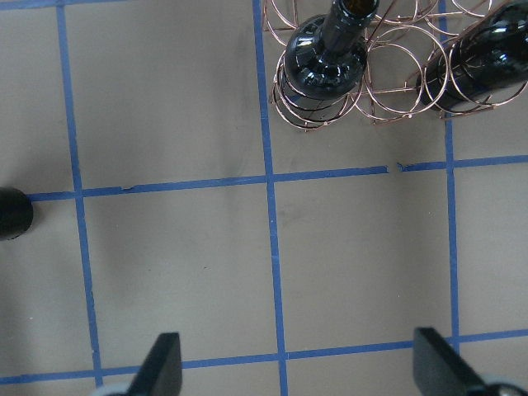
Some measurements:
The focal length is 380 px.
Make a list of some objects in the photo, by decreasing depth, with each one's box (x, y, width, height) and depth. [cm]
1. copper wire rack: [262, 0, 266, 130]; 45.3 cm
2. black cylinder: [0, 187, 34, 53]; 44.4 cm
3. dark glass bottle: [426, 0, 102, 111]; 34.1 cm
4. dark glass bottle: [278, 0, 101, 120]; 30.2 cm

